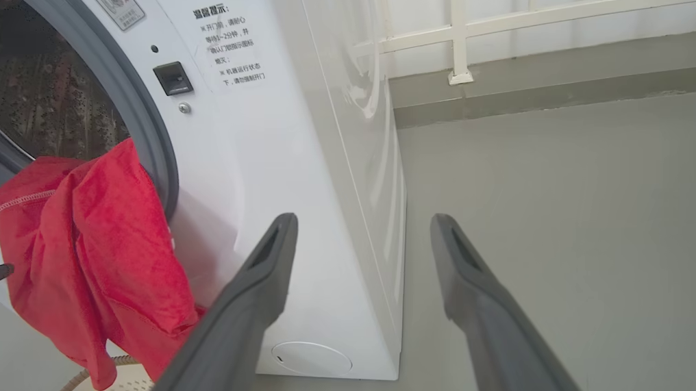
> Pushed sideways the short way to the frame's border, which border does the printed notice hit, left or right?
left
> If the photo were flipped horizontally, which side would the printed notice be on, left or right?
right
